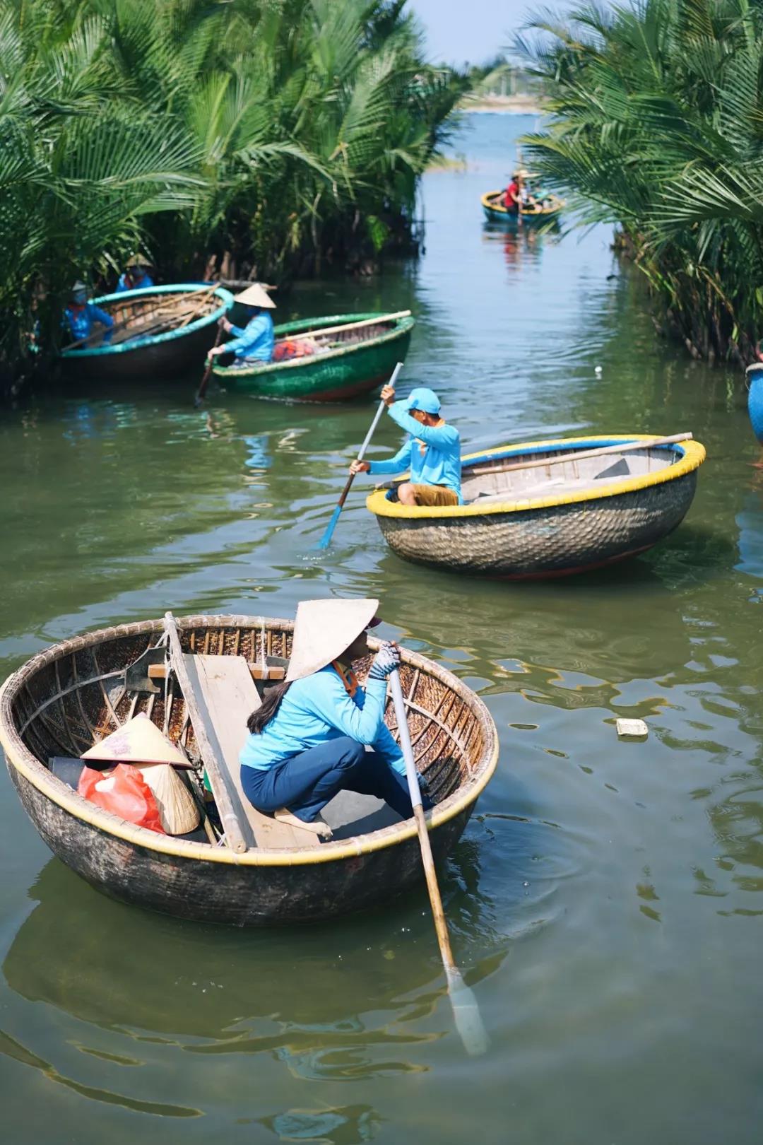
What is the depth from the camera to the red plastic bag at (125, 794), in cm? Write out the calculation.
Edges: (77, 785), (163, 828)
Physical size across the view ≈ 38.7 cm
Size in pixels = sqrt((163 - 77)^2 + (828 - 785)^2) = 96 px
Focal length ≈ 1230 px
Depth = focal length * physical size / size in pixels = 1230 * 38.7 / 96 = 495.8 cm
